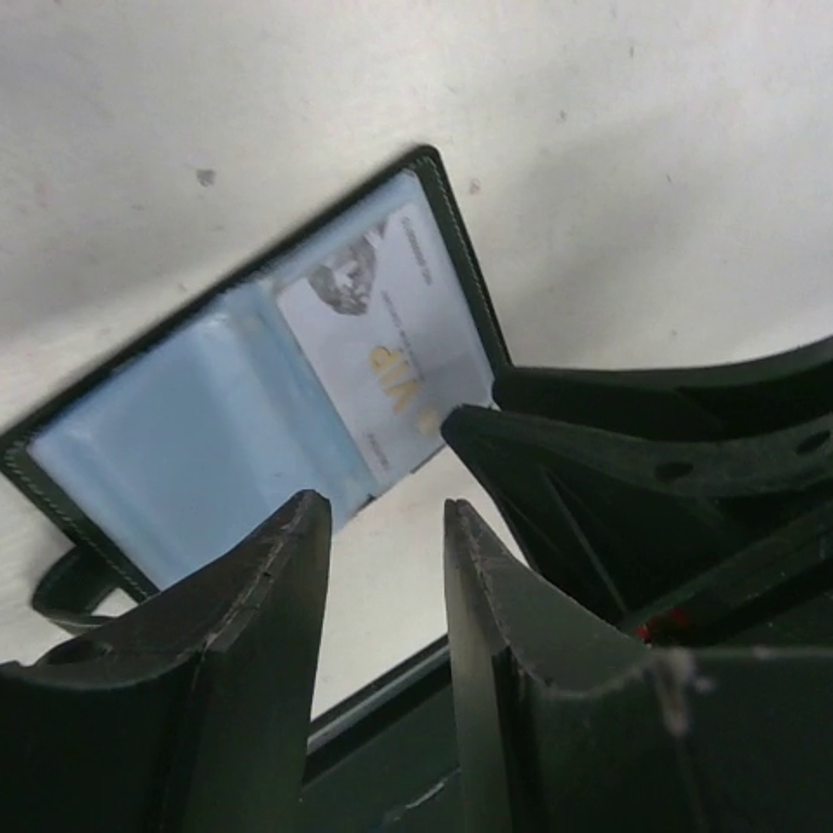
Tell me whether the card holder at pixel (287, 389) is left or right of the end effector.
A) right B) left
B
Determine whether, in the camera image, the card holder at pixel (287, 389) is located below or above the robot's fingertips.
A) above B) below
A
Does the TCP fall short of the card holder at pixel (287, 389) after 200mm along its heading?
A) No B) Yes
A
